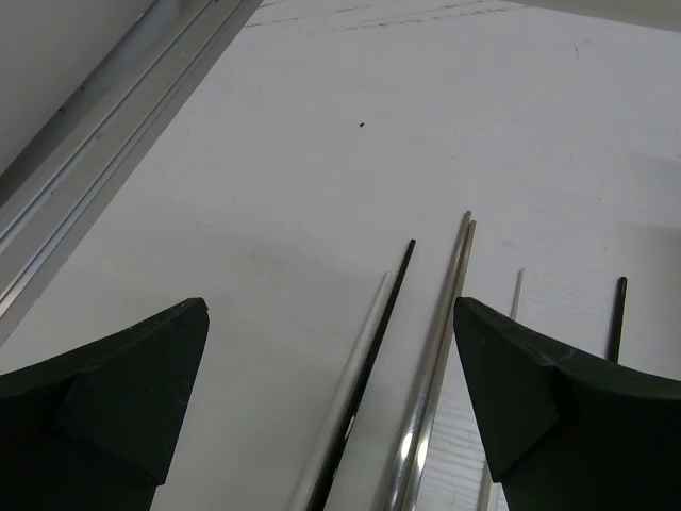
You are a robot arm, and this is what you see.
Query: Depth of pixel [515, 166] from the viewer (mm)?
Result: 287 mm
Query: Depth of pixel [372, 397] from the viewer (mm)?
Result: 204 mm
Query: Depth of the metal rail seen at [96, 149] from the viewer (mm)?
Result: 302 mm
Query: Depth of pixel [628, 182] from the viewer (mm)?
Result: 283 mm
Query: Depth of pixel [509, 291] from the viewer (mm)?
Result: 236 mm
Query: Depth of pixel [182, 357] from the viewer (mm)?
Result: 129 mm
